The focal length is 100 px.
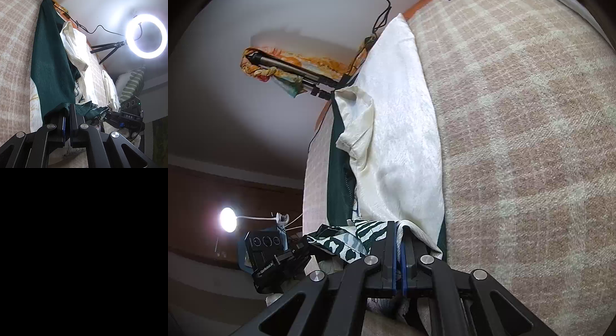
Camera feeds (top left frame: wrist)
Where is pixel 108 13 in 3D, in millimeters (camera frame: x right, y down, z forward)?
(139, -343, 391)

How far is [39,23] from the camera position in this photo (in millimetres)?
177

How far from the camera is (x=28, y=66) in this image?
0.133 metres

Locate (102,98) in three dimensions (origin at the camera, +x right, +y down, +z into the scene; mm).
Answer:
(85, 63, 432)

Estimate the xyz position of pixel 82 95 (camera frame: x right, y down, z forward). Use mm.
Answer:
(-5, 27, 236)

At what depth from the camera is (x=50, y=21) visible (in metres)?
0.202

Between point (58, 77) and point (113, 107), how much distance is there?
0.413m

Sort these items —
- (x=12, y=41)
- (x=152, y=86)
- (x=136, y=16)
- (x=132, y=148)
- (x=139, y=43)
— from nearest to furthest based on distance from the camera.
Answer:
(x=132, y=148) < (x=12, y=41) < (x=136, y=16) < (x=139, y=43) < (x=152, y=86)

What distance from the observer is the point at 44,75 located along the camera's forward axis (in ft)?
0.495

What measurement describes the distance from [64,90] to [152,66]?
1104mm

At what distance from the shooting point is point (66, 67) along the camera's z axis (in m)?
0.188

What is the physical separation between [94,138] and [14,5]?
0.887ft

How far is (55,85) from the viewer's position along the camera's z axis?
6.51 inches

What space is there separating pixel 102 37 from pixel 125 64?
1.261 feet

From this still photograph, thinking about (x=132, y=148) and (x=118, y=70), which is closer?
(x=132, y=148)

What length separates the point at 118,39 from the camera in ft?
1.778

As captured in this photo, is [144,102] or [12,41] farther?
[144,102]

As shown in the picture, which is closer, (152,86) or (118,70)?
(118,70)

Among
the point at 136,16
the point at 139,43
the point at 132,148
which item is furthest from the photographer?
the point at 139,43

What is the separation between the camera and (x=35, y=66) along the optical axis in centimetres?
14.0

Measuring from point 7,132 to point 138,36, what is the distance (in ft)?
2.065

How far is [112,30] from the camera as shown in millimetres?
484

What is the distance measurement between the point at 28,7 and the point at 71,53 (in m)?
0.176
